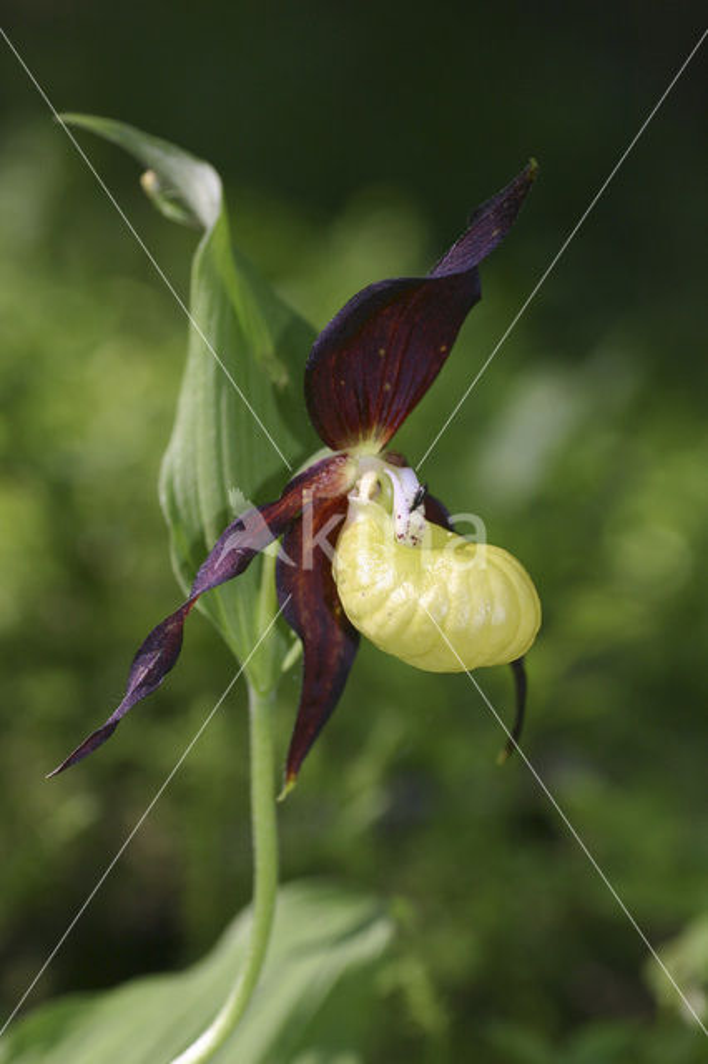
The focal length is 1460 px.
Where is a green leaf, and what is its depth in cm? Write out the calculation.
Location: (223, 389)
Opposite edges: (188, 155), (258, 684)
Size in the image = √((258 − 188)² + (684 − 155)²) = 534 px
Physical size ≈ 8.1 cm
Depth = focal length × physical size ÷ size in the image = 1460 × 8.1 ÷ 534 = 22.1 cm
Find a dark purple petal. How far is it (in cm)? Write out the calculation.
Location: (210, 579)
Opposite edges: (50, 775), (336, 456)
Size in the image = √((336 − 50)² + (775 − 456)²) = 428 px
Physical size ≈ 6.0 cm
Depth = focal length × physical size ÷ size in the image = 1460 × 6.0 ÷ 428 = 20.5 cm
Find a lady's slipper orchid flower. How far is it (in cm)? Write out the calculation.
Location: (376, 507)
Opposite edges: (286, 782), (531, 163)
Size in the image = √((531 − 286)² + (782 − 163)²) = 666 px
Physical size ≈ 9.6 cm
Depth = focal length × physical size ÷ size in the image = 1460 × 9.6 ÷ 666 = 21.0 cm
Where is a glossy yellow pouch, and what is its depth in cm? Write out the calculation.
Location: (434, 594)
Opposite edges: (336, 551), (534, 639)
Size in the image = √((534 − 336)² + (639 − 551)²) = 217 px
Physical size ≈ 3.1 cm
Depth = focal length × physical size ÷ size in the image = 1460 × 3.1 ÷ 217 = 20.9 cm
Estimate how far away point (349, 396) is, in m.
0.214
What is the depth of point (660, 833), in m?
0.290
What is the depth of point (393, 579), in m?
0.209
